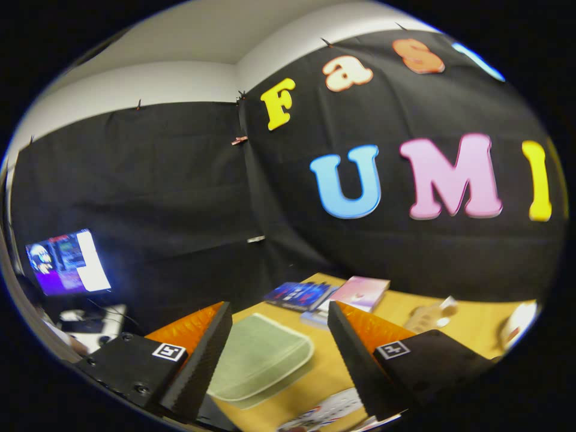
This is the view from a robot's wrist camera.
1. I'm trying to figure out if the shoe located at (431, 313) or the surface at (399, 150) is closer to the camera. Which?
shoe located at (431, 313)
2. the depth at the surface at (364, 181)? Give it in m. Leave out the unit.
0.753
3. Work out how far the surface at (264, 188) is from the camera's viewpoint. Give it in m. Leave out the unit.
1.261
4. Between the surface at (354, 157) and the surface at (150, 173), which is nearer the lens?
surface at (354, 157)
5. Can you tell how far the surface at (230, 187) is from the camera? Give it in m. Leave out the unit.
1.222
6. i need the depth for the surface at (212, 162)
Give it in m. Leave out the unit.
1.166
